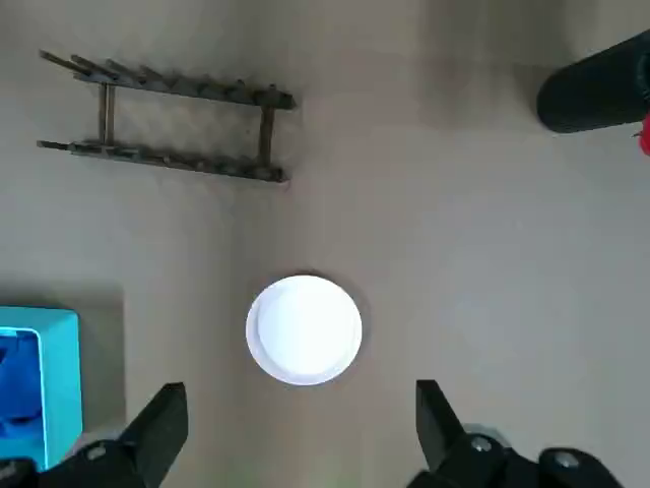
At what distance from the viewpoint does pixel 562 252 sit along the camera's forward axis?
2.056 ft

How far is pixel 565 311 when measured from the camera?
2.117ft

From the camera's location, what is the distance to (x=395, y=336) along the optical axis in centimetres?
64.7

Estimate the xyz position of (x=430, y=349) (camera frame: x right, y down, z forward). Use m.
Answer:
(0.172, 0.172, 0.652)

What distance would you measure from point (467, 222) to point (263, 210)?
318 millimetres

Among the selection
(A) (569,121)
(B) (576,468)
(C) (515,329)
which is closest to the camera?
(B) (576,468)

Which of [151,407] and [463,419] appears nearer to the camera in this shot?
[151,407]

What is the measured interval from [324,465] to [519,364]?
1.244ft

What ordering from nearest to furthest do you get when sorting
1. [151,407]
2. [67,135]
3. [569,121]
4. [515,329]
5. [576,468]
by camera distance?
[576,468]
[151,407]
[569,121]
[67,135]
[515,329]

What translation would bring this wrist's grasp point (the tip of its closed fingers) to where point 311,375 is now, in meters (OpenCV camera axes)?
(-0.016, 0.161, 0.497)

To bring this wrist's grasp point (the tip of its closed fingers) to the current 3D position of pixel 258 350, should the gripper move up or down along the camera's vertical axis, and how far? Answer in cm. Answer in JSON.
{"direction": "down", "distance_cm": 11.6}

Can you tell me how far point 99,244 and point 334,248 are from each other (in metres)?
0.367

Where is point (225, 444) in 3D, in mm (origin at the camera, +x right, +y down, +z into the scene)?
(-174, 344, 677)

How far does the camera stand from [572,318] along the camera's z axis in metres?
0.648

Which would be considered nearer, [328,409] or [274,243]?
[274,243]

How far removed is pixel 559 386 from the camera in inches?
26.37

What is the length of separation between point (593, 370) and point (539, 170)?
14.13 inches

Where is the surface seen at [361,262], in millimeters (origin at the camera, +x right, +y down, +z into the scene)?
(55, 27, 623)

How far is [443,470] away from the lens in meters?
0.085

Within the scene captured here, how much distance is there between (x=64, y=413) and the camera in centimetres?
59.6

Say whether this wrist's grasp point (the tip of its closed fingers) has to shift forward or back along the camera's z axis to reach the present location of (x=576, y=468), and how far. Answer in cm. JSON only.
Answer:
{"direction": "back", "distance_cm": 7.1}

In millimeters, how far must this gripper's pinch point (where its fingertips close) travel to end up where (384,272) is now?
482

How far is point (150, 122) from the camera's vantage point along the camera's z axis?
1.894 ft

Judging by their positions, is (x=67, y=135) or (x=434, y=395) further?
(x=67, y=135)

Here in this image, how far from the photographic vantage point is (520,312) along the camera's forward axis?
644mm

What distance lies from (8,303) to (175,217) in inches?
12.07

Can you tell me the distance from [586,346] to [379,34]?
604 millimetres
